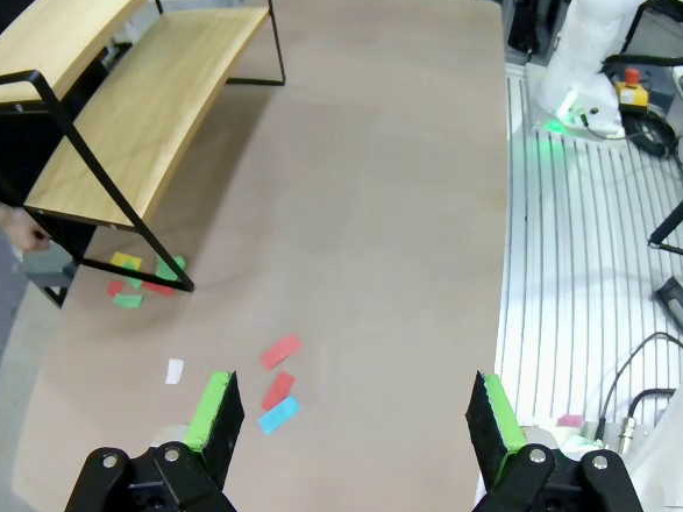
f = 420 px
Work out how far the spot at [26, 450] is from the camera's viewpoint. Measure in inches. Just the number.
16.8
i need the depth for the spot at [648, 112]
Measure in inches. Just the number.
32.4
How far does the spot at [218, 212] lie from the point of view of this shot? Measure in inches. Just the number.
23.2
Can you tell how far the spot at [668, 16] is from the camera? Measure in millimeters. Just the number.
1692
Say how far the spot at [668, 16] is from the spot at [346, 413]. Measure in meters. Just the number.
2.859
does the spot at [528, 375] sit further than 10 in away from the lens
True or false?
true
